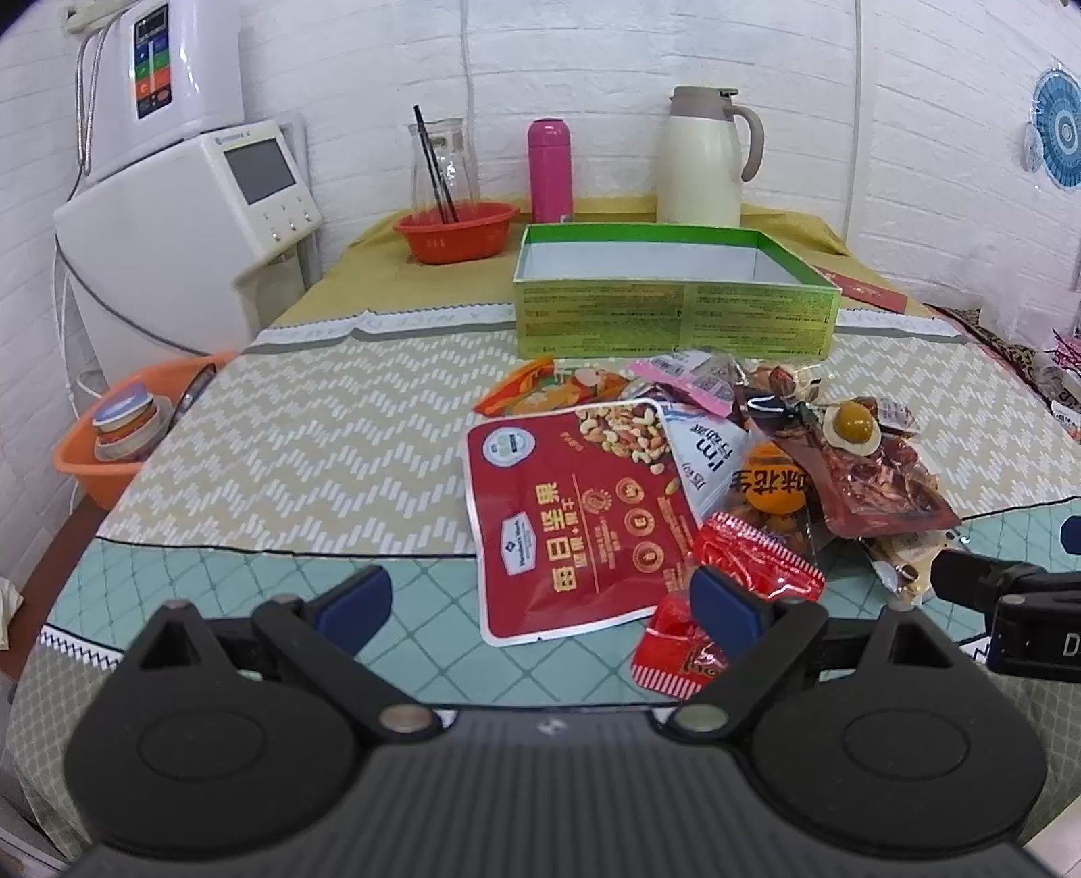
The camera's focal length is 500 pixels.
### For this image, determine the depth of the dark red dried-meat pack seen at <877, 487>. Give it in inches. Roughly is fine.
Maybe 9 in.

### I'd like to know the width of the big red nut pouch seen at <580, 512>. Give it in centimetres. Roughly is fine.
Maybe 11 cm.

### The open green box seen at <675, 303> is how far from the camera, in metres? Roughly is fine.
0.38 m from the camera.

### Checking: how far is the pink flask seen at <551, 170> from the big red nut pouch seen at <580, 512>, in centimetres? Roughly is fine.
It comes to 60 cm.

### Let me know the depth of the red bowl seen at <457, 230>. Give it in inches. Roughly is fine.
The camera is 24 in from the red bowl seen at <457, 230>.

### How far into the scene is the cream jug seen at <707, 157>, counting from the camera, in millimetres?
Maybe 609 mm.

